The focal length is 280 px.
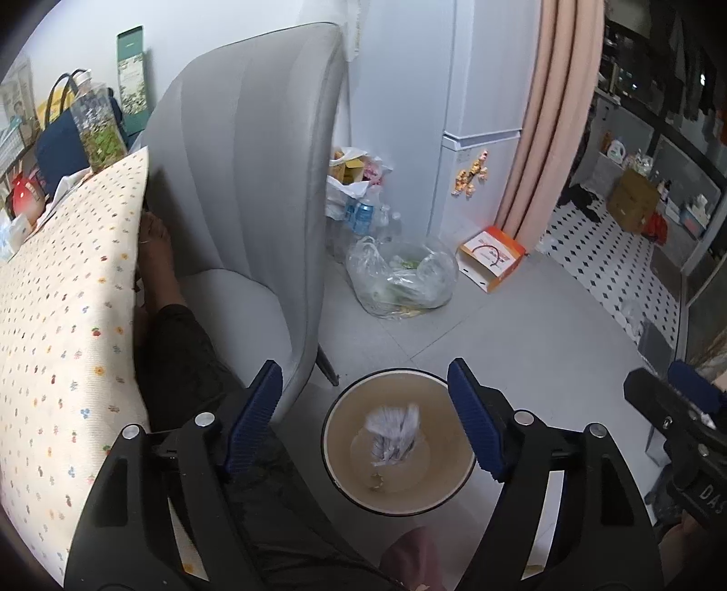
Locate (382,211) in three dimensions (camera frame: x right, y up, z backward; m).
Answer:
(0.069, 0.285, -0.975)

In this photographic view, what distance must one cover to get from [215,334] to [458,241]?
0.950 m

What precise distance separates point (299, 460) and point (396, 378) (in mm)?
482

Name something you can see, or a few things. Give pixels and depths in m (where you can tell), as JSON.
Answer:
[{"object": "clear plastic bag", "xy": [402, 279]}, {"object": "crumpled printed paper ball", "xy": [392, 433]}, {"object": "dotted cloth", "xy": [60, 290]}, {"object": "grey chair", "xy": [254, 182], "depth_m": 0.379}, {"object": "orange box", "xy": [494, 259], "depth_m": 1.047}, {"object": "round beige trash bucket", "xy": [339, 437]}]

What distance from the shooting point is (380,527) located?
0.565 m

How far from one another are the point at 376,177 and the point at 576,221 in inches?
58.86

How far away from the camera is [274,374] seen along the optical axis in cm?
10.5

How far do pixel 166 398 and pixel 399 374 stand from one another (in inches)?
14.10

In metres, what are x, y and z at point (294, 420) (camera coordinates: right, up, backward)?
(-0.208, -0.392, -0.767)

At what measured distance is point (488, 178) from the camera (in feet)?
2.953

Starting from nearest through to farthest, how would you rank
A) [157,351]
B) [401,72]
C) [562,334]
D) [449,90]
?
[157,351] → [449,90] → [401,72] → [562,334]

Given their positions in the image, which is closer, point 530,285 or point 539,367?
point 539,367

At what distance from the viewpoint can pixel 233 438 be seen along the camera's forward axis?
0.213 feet

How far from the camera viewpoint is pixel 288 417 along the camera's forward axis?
2.529 feet

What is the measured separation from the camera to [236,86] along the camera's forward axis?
331 mm

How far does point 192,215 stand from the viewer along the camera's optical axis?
1.567ft

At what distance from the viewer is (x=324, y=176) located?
262 mm

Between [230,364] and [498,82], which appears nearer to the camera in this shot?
[230,364]
